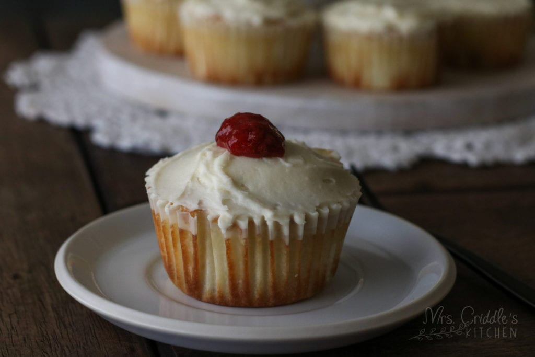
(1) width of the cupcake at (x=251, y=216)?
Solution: 3 inches
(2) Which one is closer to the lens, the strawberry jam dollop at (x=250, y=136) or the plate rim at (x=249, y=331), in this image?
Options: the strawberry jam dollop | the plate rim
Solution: the plate rim
